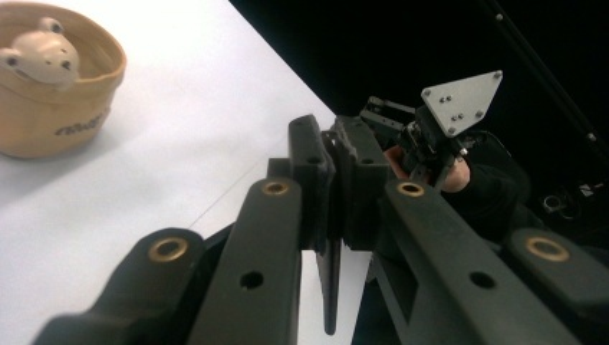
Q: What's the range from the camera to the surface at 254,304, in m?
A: 0.049 meters
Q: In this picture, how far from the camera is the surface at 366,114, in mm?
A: 342 millimeters
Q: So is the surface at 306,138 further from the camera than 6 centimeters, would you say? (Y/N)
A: Y
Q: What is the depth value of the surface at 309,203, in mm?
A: 89 millimeters
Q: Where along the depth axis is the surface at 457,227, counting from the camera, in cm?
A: 6.4 centimeters
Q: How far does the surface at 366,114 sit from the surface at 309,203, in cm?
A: 27.2 centimeters
